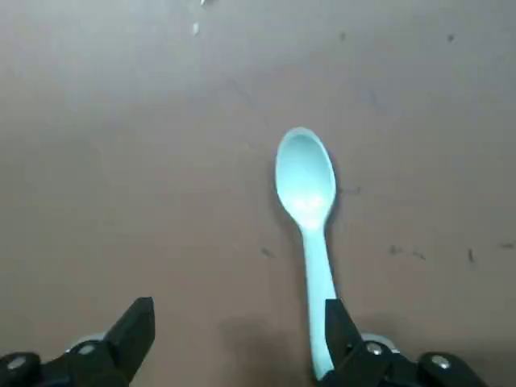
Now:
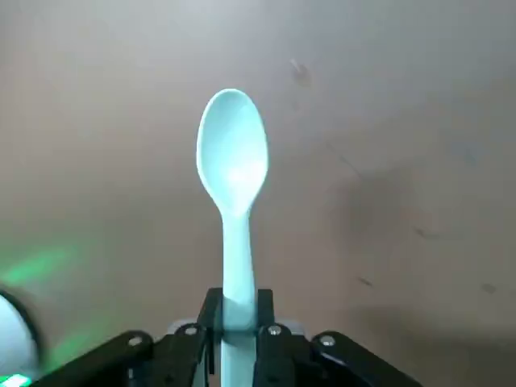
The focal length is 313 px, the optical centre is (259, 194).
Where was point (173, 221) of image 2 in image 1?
[6, 166]
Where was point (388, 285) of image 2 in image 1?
[281, 246]
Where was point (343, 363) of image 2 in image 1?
on the gripper
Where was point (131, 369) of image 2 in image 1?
on the gripper
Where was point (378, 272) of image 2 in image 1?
[271, 230]
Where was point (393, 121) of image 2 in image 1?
[296, 46]
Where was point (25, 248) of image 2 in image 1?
out of view
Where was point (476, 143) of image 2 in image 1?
[377, 77]
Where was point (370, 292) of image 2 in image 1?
[260, 256]
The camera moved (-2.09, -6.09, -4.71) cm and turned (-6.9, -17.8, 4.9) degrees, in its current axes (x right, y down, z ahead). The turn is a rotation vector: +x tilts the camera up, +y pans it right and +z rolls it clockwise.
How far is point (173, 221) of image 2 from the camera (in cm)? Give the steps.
Match in image 1: (6, 166)
Lens distortion: small
Corrected for the turn = (6, 166) rotated by (6.9, 17.8, -4.9) degrees = (133, 150)
Parallax in y = 150 - 221 = -71 px
Pixels from centre = 150 - 194 = -44 px
Depth = (focal length · move down - pixels from centre · move ahead) / parallax = (313 · (-6.09) - (-44) · (-4.71)) / (-71) = (-1906.17 - 207.24) / (-71) = -2113.41 / (-71) = 29.8 cm
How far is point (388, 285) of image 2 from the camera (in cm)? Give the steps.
Match in image 1: (281, 246)
Lens distortion: small
Corrected for the turn = (281, 246) rotated by (6.9, 17.8, -4.9) degrees = (386, 203)
Parallax in y = 203 - 285 = -82 px
Pixels from centre = 203 - 194 = 9 px
Depth = (focal length · move down - pixels from centre · move ahead) / parallax = (313 · (-6.09) - 9 · (-4.71)) / (-82) = (-1906.17 - (-42.39)) / (-82) = -1863.78 / (-82) = 22.7 cm
